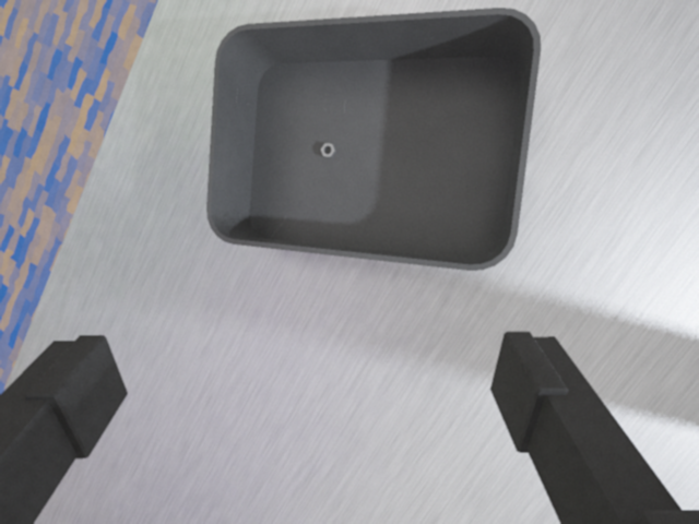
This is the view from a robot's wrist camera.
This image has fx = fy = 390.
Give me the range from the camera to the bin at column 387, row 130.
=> 28.4 cm
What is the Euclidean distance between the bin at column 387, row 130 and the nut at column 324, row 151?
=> 4.9 cm
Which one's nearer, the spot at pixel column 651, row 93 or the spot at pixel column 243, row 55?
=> the spot at pixel column 651, row 93
